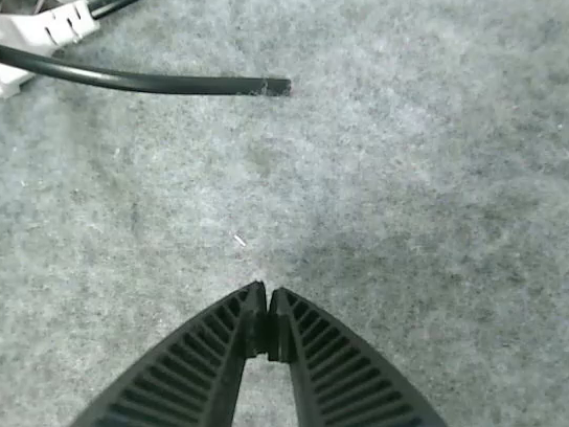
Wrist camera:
Q: From this vantage point, how far off is the surface at (197, 422)?
A: about 79 mm
Q: Q: distance between the surface at (157, 256) and the surface at (454, 336)?
A: about 95 mm
Q: what is distance of the surface at (143, 342) to the camera
A: about 152 mm
Q: What's the 3D distance the surface at (197, 422) to the surface at (143, 342)?
A: about 79 mm
Q: Determine the distance from the surface at (83, 286) to the surface at (488, 265).
A: about 128 mm
